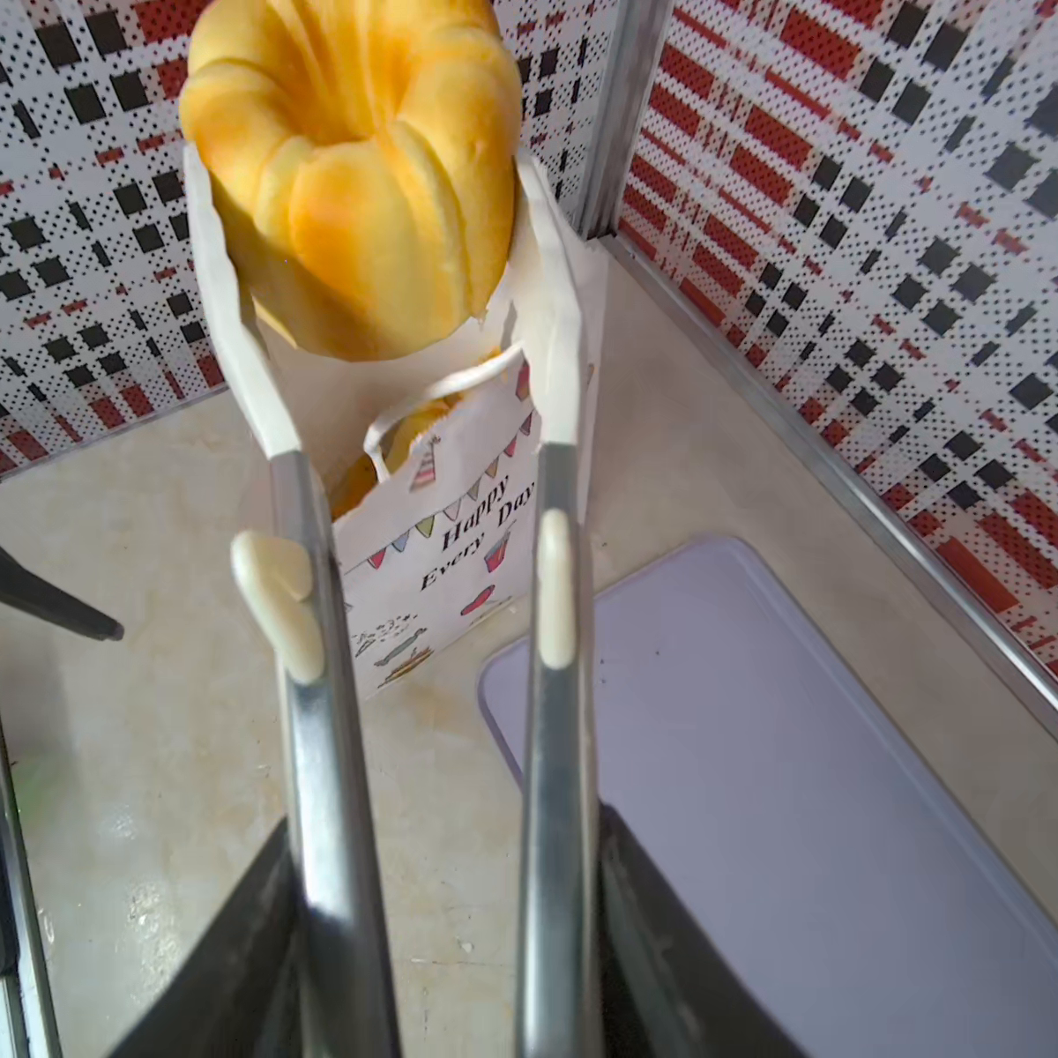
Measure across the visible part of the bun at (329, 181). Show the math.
Actual size ≈ 6.8 cm
Edge pixels: (211, 181), (516, 181)
Size in pixels = 516 − 211 = 305 px
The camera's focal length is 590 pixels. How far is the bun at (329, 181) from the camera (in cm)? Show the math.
Depth = focal length × actual size / size in pixels = 590 × 6.8 / 305 = 13.2 cm
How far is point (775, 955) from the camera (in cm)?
38.7
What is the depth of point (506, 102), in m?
0.14
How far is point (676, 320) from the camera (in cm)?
66.6
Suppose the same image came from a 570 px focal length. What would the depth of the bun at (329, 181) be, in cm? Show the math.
Depth = focal length × actual size / size in pixels = 570 × 6.8 / 305 = 12.7 cm
